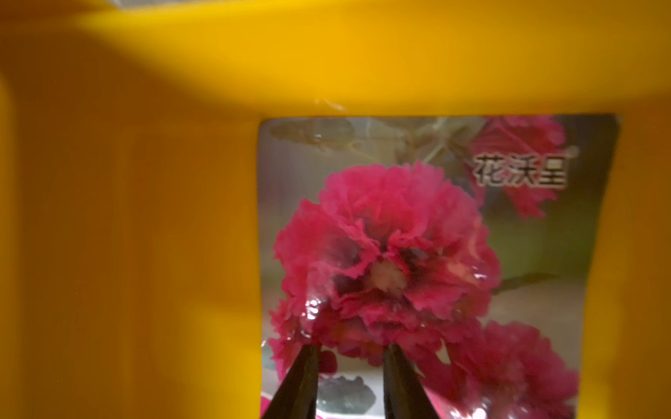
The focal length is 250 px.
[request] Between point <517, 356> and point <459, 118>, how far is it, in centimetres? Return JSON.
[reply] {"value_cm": 8.0}
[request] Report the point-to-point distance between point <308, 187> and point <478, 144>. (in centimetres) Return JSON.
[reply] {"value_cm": 6.1}
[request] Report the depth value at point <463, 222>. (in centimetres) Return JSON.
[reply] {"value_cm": 8.5}
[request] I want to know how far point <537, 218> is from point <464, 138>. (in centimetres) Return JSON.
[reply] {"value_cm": 3.5}
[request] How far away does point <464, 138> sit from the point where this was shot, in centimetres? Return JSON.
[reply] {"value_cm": 8.4}
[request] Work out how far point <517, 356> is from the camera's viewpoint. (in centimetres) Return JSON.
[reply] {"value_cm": 8.5}
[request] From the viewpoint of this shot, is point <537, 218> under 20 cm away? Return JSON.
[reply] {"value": true}
